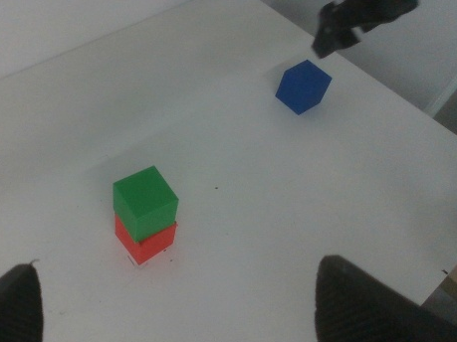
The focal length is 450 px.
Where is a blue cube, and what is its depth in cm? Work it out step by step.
Pixel: (303, 85)
Opposite edges: (287, 105), (318, 66)
Span in pixels = √((318 − 287)² + (105 − 66)²) = 50 px
Actual span ≈ 7.0 cm
Depth = focal length × actual span ÷ span in pixels = 450 × 7.0 ÷ 50 = 63.0 cm
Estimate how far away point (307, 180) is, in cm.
62.4
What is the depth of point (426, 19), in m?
0.763
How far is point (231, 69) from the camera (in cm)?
75.1
